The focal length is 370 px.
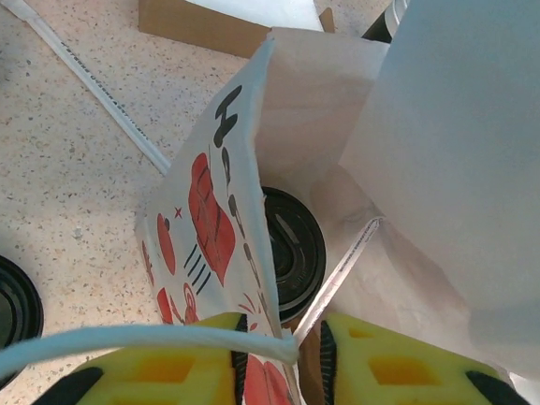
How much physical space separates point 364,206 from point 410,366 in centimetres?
16.6

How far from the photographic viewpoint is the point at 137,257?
307 millimetres

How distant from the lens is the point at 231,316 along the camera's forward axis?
0.282 feet

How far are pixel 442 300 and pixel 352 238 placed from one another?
66 millimetres

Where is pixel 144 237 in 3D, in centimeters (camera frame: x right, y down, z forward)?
(-9.4, 2.6, 27.5)

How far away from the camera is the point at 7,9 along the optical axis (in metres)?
0.311

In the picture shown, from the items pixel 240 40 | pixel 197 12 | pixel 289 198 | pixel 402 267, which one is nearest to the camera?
pixel 402 267

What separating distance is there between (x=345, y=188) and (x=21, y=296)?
0.210 metres

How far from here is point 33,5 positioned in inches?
12.73

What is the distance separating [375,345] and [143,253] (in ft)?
0.830

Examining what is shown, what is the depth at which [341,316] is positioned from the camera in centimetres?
8.5

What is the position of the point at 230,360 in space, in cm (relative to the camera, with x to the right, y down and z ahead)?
(-0.8, 3.2, 7.4)

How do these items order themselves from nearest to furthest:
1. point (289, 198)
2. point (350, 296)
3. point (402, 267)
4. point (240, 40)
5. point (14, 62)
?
point (402, 267), point (289, 198), point (350, 296), point (14, 62), point (240, 40)

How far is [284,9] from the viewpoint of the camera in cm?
40.5

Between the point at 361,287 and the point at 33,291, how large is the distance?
0.694ft

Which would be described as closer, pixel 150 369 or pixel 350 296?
pixel 150 369

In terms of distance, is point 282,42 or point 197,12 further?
point 197,12

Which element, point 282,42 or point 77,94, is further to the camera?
point 77,94

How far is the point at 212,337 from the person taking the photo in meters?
0.069

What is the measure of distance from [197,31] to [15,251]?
0.261 meters

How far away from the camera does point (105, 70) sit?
1.107 feet

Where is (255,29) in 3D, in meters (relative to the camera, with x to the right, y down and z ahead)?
(-0.015, -0.181, 0.377)

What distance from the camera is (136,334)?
0.207ft
